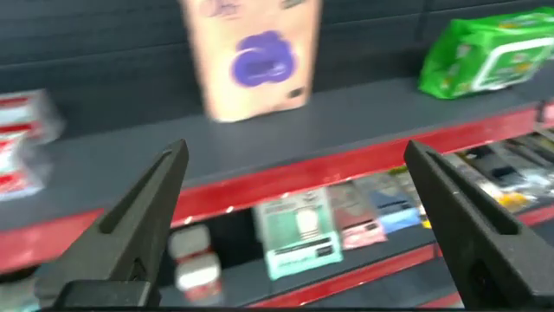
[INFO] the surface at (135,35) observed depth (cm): 50
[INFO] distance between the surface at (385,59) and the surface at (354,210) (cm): 38
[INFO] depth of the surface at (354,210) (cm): 75
